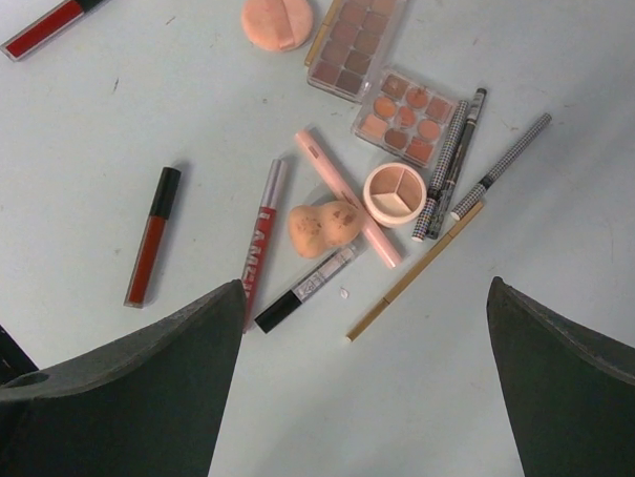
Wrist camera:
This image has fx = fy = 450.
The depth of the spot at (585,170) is 371mm.
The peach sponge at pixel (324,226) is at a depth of 319mm.
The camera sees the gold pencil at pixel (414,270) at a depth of 345mm.
